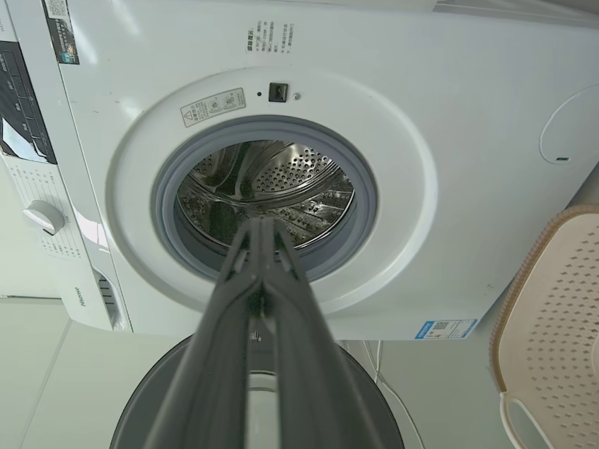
Which is farther out, point (121,206) or point (467,391)? Point (467,391)
How far away does point (597,133) sit from the point where this was shot? 49.0 cm
Please tell me the depth of point (467,314) as seen from the camera. 74.8 cm
